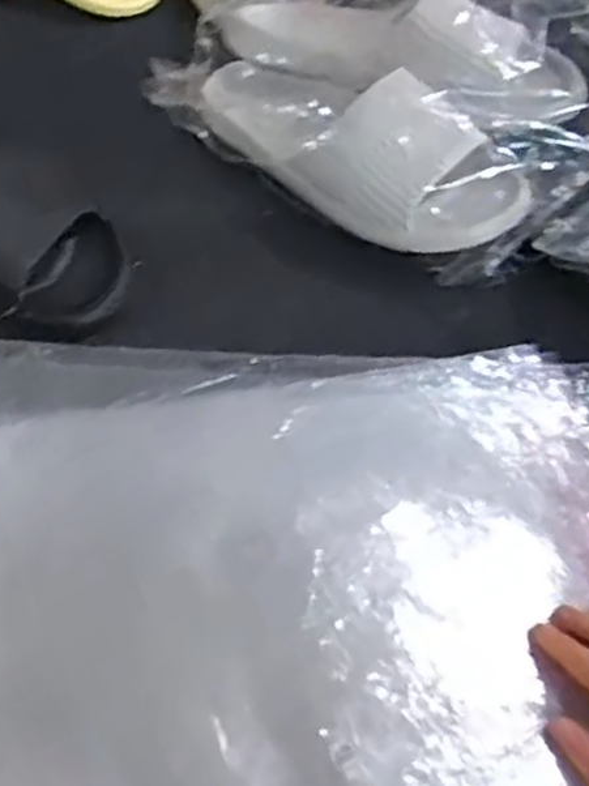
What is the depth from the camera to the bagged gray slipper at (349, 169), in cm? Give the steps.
Edge pixels: (231, 63), (475, 246)
True size across the view ≈ 21.2 cm
Size in pixels = √((475 − 231)² + (246 − 63)²) = 305 px
Focal length ≈ 910 px
Depth = focal length × true size ÷ size in pixels = 910 × 21.2 ÷ 305 = 63.3 cm
